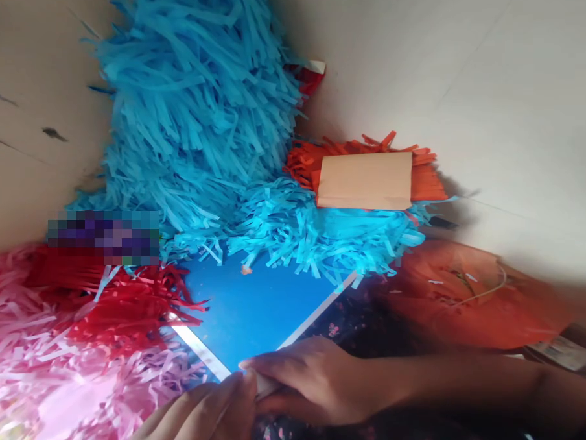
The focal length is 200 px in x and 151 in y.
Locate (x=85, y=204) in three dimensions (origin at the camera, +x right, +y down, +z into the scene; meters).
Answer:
(-0.441, -0.043, 0.385)

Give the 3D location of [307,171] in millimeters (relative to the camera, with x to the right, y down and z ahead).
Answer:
(30, -148, 482)

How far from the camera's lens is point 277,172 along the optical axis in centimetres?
46.0

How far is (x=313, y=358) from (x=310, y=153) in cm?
47.2

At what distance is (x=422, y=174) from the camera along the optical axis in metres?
0.442

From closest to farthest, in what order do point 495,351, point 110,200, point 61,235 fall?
point 61,235 → point 110,200 → point 495,351

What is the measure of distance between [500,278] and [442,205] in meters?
0.312

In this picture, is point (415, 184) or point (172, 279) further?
point (415, 184)

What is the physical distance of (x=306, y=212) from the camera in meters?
0.420

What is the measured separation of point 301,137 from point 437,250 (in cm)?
56.0

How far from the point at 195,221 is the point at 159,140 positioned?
0.638 feet

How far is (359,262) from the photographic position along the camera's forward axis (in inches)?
14.71

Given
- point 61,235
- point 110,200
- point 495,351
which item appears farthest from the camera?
point 495,351

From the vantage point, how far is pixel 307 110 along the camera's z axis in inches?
19.66

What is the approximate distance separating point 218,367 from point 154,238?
13.05 inches

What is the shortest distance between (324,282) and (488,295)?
506 mm

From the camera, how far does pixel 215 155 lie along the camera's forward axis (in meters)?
0.349

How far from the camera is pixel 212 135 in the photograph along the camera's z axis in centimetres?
33.1

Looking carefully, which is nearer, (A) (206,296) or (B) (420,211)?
(A) (206,296)

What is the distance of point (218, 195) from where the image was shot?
40.5 cm

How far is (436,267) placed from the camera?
627mm

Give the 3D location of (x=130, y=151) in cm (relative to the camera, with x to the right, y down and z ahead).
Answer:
(-30.0, -16.7, 34.8)
